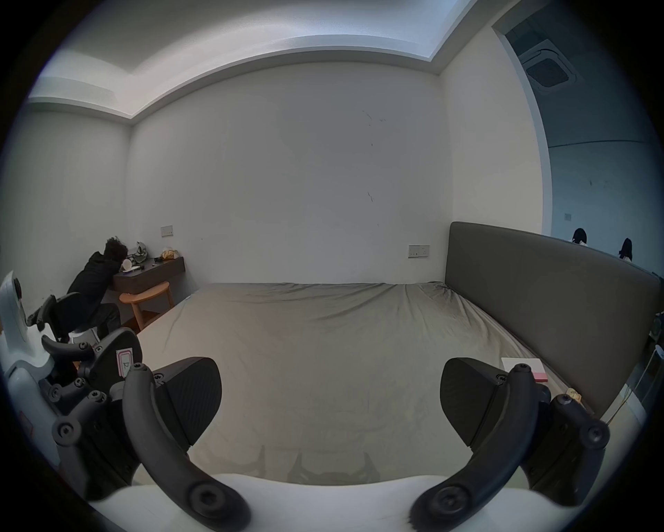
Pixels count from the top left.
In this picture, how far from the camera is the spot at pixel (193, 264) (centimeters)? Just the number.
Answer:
146
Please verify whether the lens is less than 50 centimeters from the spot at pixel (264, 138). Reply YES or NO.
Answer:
NO
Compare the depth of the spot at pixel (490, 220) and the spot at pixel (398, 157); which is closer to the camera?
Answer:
spot at pixel (490, 220)
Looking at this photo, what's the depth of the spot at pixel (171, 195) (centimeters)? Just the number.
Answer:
129
